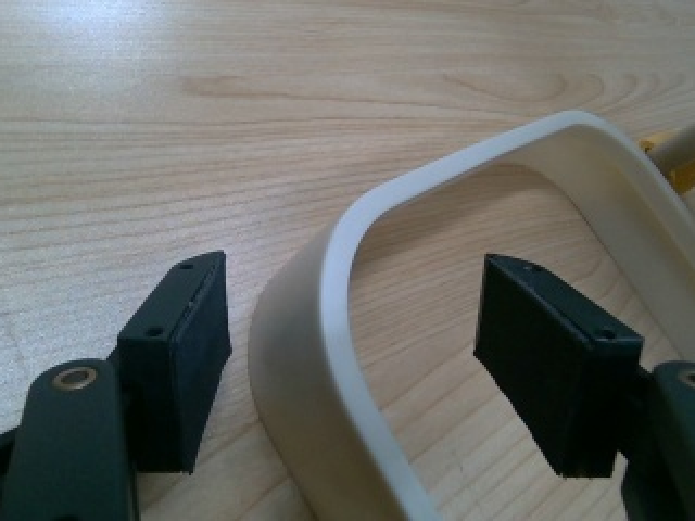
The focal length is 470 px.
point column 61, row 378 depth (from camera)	61mm.
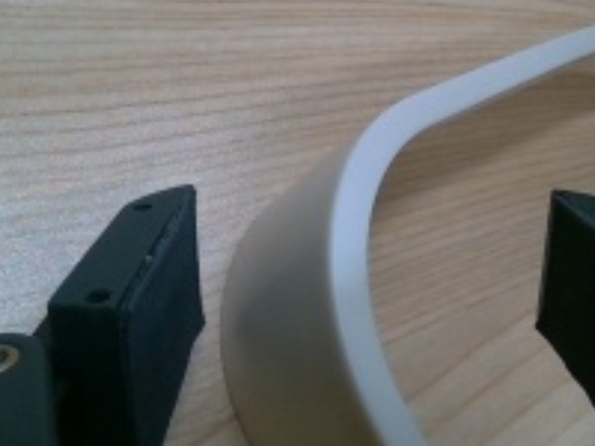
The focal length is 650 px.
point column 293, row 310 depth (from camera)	79mm.
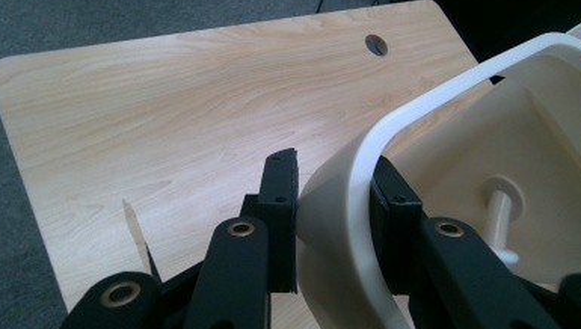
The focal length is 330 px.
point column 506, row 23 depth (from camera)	1234mm.
